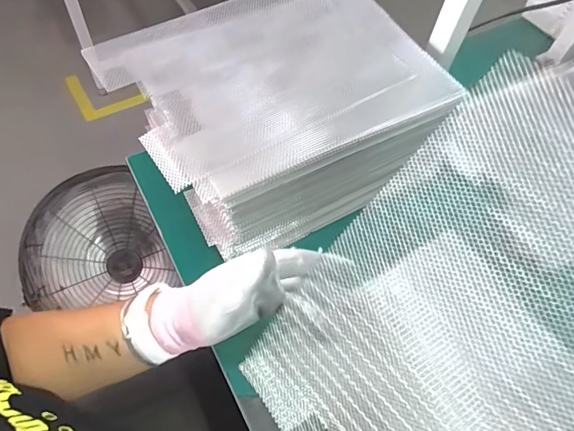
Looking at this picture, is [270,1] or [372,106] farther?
[270,1]

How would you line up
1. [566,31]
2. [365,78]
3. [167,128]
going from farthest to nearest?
1. [566,31]
2. [365,78]
3. [167,128]

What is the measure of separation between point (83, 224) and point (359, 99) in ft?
2.444

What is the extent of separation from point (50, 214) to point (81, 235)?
8.2 centimetres

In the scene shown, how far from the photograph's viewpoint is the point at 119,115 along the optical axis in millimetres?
1690

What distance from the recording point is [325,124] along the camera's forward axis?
492 millimetres

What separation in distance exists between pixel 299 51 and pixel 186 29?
151mm

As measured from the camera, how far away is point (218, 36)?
0.570m

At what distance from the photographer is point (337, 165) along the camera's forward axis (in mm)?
498

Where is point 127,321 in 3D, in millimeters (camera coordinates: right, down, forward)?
(-134, 89, 356)

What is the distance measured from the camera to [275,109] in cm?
50.8

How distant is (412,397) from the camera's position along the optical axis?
20.17 inches

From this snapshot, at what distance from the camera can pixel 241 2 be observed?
600mm

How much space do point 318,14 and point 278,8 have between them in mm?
61

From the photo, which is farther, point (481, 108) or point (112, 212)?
point (112, 212)

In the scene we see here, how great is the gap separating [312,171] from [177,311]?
8.53 inches

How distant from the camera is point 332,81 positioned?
535mm

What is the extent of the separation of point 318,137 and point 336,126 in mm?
29

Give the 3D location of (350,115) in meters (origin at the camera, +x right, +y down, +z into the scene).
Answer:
(0.073, -0.114, 0.503)

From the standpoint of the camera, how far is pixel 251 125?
1.606 ft

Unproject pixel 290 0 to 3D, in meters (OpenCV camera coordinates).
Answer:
(0.004, -0.302, 0.615)

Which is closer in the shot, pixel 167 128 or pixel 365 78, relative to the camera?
pixel 167 128

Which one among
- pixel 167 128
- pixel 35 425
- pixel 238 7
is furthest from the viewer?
pixel 238 7
